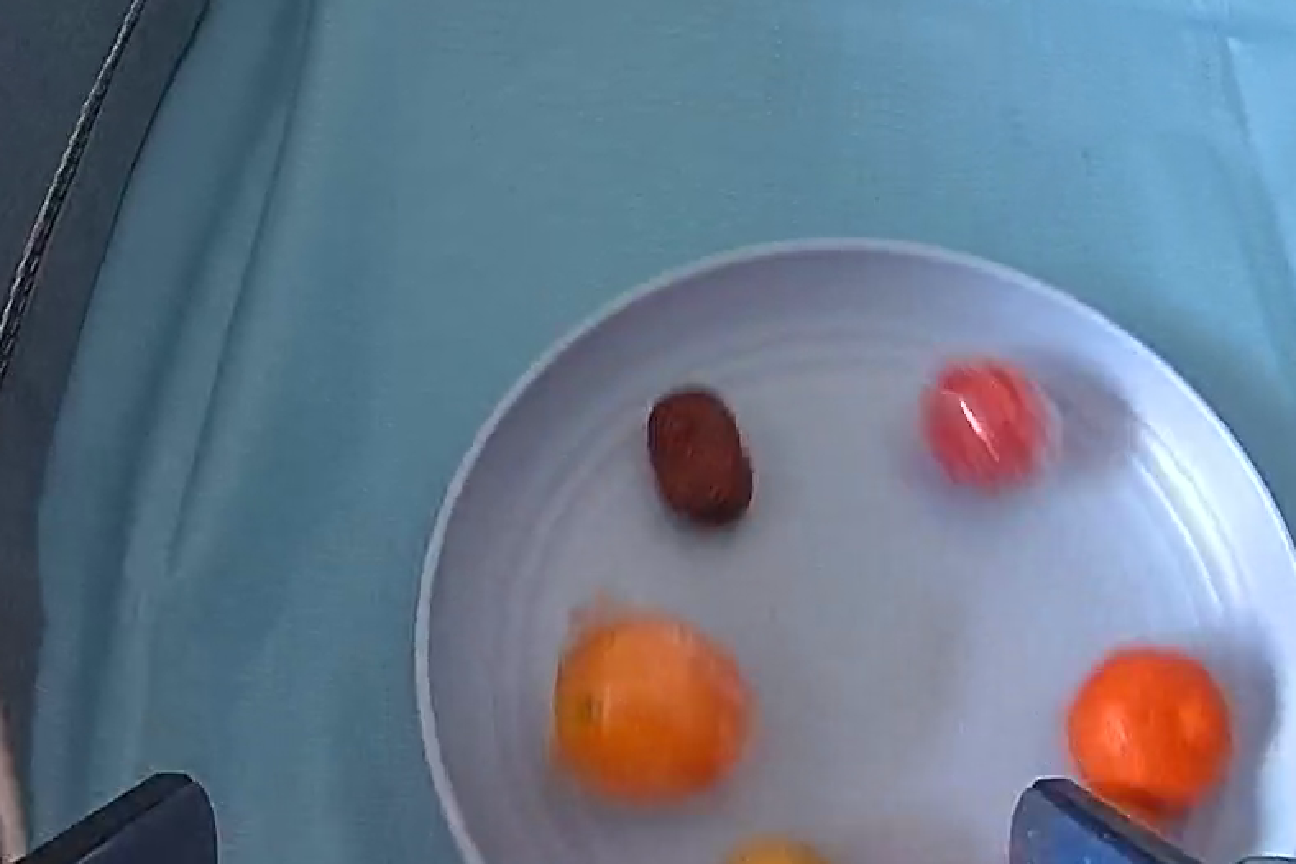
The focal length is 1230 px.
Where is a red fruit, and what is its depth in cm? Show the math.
Location: (981, 414)
Edge pixels: (988, 362), (988, 488)
Size in pixels = 488 - 362 = 126 px
True size ≈ 2.9 cm
Distance = focal length · true size / size in pixels = 1230 · 2.9 / 126 = 28.3 cm
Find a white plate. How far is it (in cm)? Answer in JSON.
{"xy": [917, 629], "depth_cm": 26.8}
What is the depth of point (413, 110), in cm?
33.0
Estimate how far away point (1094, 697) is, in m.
0.24
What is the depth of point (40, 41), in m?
0.27
